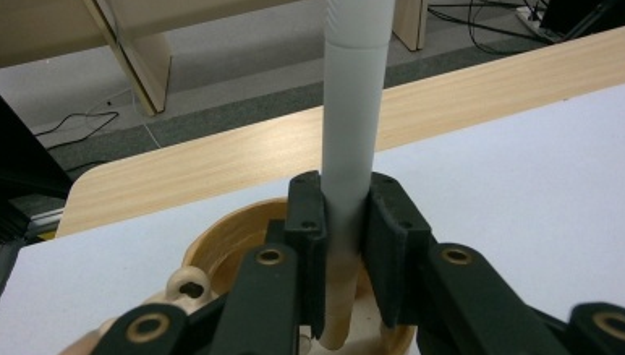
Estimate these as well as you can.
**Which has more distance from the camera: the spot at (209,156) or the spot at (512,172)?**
The spot at (209,156)

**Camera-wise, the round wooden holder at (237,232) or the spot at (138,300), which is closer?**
The round wooden holder at (237,232)

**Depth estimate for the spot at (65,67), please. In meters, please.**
About 1.99 m

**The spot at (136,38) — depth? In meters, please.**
About 1.33 m

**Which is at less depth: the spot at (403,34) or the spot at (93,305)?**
The spot at (93,305)

